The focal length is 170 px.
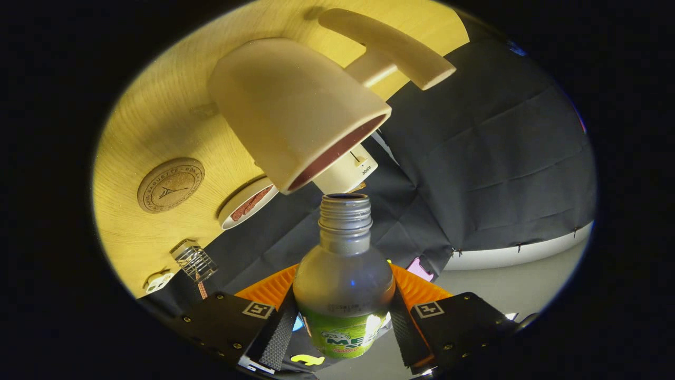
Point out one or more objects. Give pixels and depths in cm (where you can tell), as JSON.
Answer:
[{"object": "juice bottle", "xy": [343, 295], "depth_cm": 7.9}, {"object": "pale wooden tabletop", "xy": [157, 105]}, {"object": "light grey floor", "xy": [506, 287]}, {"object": "coaster", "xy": [170, 184]}, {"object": "cup", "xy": [295, 110], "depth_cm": 5.1}]

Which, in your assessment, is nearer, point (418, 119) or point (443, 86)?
point (443, 86)

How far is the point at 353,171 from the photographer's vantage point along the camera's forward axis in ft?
1.426

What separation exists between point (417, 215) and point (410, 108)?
0.772m

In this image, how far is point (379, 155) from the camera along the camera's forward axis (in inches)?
39.89

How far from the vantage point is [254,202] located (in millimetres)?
363

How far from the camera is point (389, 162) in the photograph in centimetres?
104.8

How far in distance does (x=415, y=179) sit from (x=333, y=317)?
110.9 centimetres

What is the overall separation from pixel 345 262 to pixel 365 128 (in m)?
0.099

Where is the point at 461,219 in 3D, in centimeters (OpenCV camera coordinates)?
(86.3, 19.0, 102.7)

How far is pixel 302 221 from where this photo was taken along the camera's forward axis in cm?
70.7

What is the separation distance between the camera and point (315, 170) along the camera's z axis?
0.365ft

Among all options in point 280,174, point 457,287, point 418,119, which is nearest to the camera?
point 280,174

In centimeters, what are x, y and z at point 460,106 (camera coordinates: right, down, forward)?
(53.3, -46.7, 53.9)

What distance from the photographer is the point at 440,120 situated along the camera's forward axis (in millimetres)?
668

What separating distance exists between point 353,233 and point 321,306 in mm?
54

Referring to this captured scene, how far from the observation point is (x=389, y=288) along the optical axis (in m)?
0.090

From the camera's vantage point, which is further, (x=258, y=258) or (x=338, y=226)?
(x=258, y=258)
